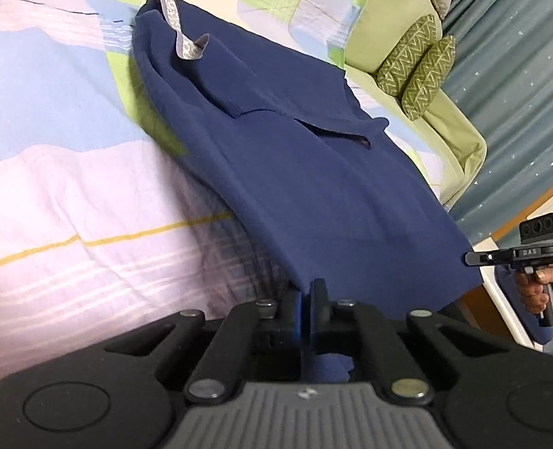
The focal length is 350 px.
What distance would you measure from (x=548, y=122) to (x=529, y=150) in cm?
18.0

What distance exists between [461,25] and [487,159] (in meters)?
0.69

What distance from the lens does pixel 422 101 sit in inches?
44.40

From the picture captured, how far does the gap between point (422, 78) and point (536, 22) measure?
2.768ft

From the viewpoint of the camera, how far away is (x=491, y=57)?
4.294 feet

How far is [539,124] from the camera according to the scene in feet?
4.03

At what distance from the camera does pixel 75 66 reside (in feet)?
0.74

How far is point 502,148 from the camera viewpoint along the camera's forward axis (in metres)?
1.38

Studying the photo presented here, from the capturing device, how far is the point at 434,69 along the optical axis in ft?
3.46

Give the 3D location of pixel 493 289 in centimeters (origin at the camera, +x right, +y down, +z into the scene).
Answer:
(47.9, 15.4, 64.8)

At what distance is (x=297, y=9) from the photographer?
0.68 metres

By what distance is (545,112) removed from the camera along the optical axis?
1.19 meters

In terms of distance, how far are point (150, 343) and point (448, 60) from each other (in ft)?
4.29

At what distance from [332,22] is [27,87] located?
77.3 centimetres

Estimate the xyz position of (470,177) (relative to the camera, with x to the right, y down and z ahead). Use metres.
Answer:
(0.880, -0.210, 1.380)

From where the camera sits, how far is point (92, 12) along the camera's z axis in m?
0.29

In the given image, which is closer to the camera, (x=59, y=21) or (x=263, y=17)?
(x=59, y=21)

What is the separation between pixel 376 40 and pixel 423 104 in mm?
306

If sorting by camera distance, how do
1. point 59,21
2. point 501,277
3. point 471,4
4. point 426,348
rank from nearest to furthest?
point 426,348, point 59,21, point 501,277, point 471,4

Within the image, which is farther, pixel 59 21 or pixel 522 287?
pixel 522 287

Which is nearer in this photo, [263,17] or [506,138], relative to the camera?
[263,17]

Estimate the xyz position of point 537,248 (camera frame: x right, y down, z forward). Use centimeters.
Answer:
(37.6, 4.1, 39.4)

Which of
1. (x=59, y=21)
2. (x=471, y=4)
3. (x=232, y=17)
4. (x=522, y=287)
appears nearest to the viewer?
(x=59, y=21)
